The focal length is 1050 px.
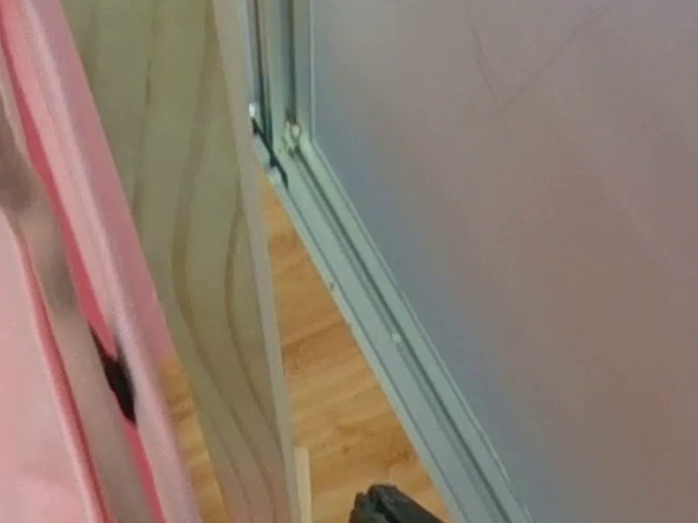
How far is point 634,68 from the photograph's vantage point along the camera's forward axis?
1.179ft

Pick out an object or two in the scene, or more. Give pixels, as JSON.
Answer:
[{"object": "wooden post", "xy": [154, 115]}]

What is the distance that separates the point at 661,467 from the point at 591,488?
0.224 ft

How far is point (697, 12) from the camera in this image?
322 millimetres

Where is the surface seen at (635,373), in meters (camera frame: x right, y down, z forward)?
(0.107, 0.044, 0.425)

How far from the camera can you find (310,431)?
0.590 metres

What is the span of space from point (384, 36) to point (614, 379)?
0.706 ft

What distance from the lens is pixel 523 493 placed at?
577 mm

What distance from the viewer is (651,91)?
13.93 inches

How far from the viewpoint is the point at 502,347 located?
0.541 meters

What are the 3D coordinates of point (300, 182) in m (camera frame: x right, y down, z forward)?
(-0.035, -0.051, 0.701)

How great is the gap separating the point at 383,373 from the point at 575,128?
0.245m

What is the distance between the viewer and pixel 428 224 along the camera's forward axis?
1.910 ft

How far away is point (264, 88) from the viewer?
2.332 ft
